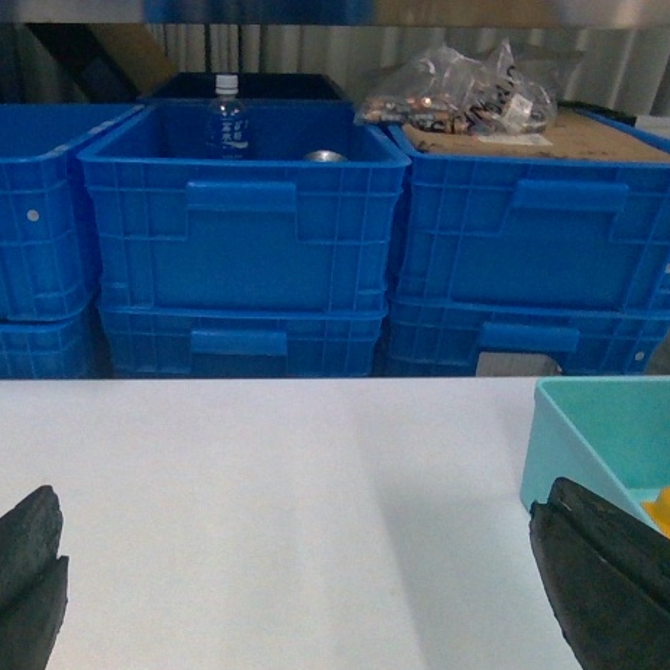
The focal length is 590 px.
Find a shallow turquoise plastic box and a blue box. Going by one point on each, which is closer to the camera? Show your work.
Shallow turquoise plastic box: at (585, 416), depth: about 42.7 cm
Blue box: at (266, 232), depth: about 57.5 cm
Depths: 42.7 < 57.5
Closer to the camera: shallow turquoise plastic box
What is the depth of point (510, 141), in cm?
72.4
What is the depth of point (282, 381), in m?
0.601
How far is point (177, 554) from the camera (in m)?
0.406
